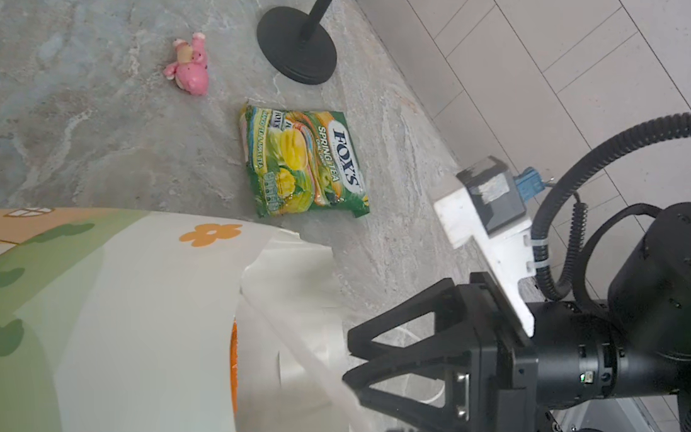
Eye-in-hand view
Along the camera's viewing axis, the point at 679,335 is 20.1 cm out.
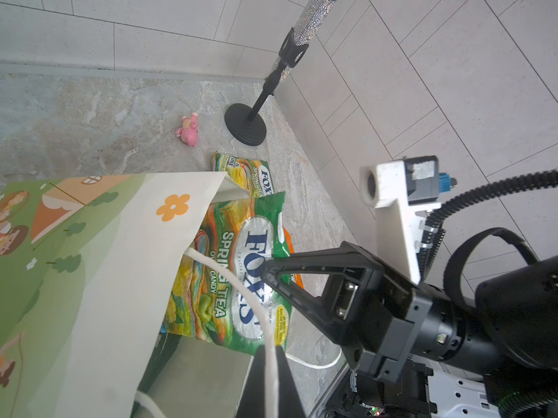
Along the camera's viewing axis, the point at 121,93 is 45.7 cm out.
